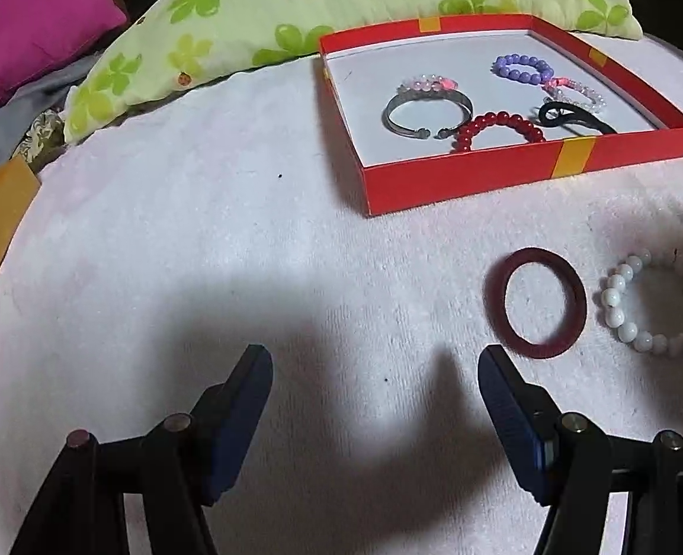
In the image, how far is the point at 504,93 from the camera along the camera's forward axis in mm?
243

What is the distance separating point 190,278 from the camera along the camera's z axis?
194 millimetres

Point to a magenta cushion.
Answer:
[41,10]

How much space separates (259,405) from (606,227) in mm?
191

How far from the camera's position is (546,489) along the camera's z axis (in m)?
0.061

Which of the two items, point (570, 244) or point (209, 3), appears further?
point (209, 3)

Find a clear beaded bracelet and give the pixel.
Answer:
(586, 91)

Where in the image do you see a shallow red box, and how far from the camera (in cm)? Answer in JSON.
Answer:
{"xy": [491, 182], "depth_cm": 18.3}

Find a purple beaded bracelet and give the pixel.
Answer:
(521,67)

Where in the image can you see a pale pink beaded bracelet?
(429, 86)

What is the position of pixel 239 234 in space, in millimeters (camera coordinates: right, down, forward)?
(-60, -25, 208)

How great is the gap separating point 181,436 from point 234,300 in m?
0.111

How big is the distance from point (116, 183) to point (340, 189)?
8.69 inches

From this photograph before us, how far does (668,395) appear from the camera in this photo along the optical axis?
4.14 inches

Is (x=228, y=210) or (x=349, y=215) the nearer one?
(x=349, y=215)

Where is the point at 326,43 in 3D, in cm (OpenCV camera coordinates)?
(-2.1, -25.1, 33.4)

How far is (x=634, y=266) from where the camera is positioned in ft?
0.463

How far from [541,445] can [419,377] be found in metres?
0.076

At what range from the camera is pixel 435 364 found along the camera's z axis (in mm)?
143

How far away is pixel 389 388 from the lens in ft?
0.465

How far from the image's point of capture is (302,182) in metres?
0.225

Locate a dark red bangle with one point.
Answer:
[536,304]

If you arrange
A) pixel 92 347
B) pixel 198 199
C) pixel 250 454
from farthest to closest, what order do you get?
pixel 198 199 → pixel 92 347 → pixel 250 454
